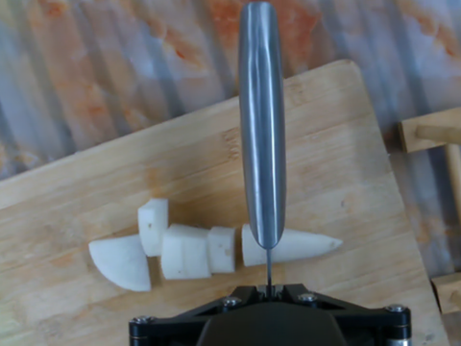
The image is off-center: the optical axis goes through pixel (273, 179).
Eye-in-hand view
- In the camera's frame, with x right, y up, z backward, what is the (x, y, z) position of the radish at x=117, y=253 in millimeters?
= (-104, -49, -289)
